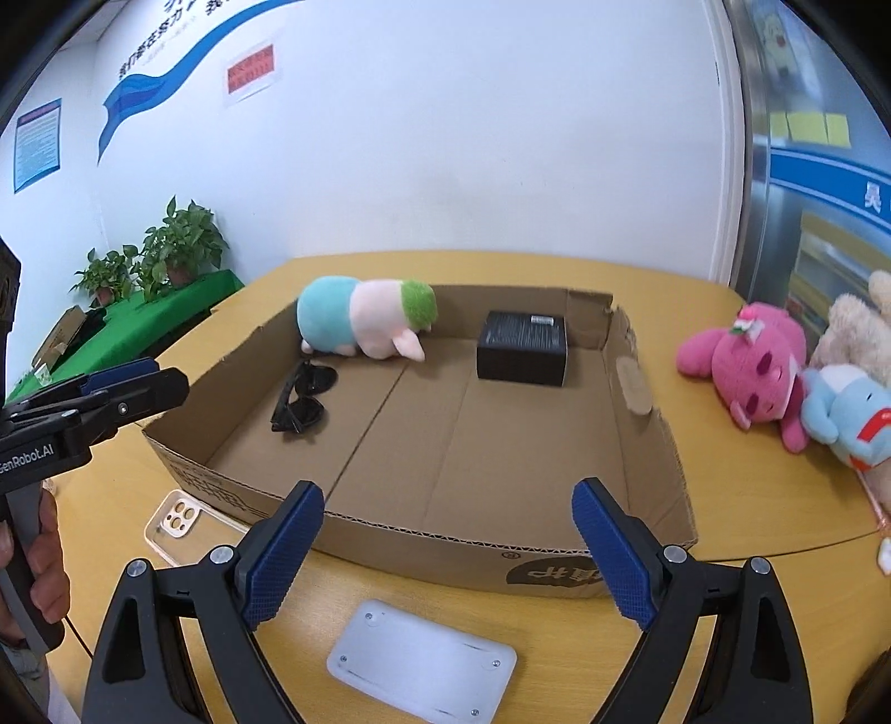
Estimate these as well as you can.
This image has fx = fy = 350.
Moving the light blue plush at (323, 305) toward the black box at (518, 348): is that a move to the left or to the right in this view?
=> right
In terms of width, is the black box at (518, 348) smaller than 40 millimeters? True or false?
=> false
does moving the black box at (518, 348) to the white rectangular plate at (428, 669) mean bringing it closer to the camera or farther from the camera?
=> closer
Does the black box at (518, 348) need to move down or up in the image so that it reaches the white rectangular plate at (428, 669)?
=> down
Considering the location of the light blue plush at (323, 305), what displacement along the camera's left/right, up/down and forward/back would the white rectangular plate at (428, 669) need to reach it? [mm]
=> left: 141 millimeters; up: 261 millimeters; forward: 247 millimeters
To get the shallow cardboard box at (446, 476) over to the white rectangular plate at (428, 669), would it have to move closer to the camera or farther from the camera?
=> closer
